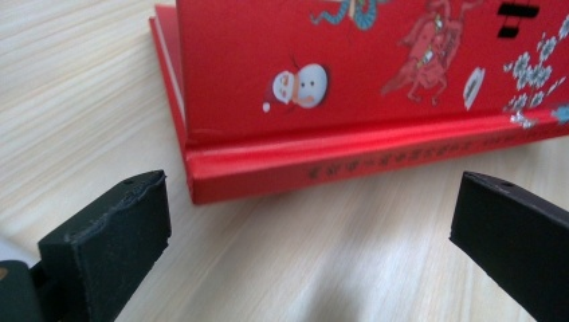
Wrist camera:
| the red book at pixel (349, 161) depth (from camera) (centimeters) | 9.2 |
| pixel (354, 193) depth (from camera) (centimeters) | 15.8 |
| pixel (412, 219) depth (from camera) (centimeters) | 15.6 |
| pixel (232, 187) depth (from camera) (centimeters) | 8.3 |
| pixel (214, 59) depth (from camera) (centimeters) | 7.1 |
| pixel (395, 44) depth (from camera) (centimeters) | 8.8 |
